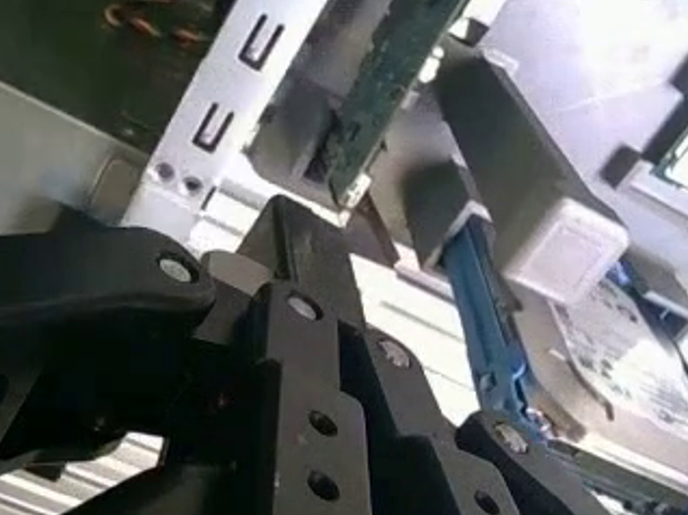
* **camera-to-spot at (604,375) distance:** 12.3 inches.
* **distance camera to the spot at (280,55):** 7.2 inches.
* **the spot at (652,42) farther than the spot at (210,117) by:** 6.7 inches.
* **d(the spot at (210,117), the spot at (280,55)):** 0.8 inches.
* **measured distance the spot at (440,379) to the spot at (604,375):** 5.7 inches.
